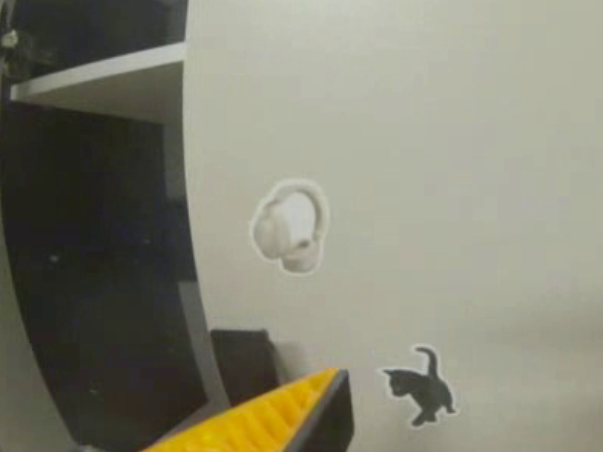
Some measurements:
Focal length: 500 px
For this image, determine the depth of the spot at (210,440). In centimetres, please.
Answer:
12.0
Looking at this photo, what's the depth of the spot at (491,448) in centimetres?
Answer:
25.8
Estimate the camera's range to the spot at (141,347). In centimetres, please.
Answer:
59.2
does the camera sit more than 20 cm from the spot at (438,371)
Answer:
Yes
